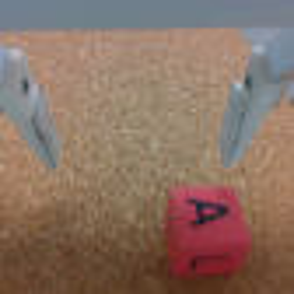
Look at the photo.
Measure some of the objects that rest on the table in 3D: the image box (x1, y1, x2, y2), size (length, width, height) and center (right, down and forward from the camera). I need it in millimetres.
1. red letter cube: [164, 186, 252, 276]; [36, 33, 34]; [30, 47, 198] mm

